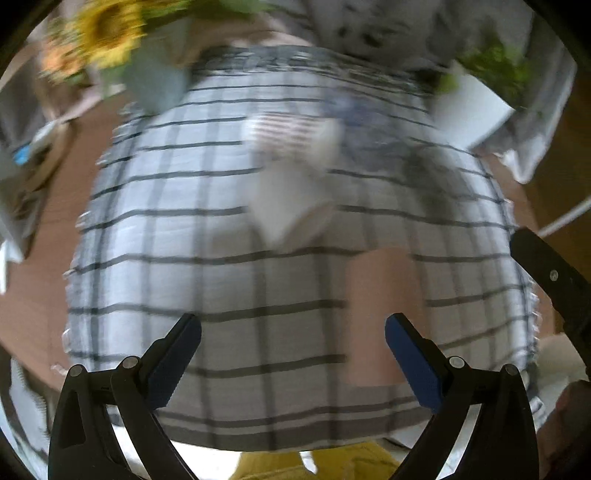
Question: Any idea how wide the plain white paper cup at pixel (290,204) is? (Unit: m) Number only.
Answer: 0.067

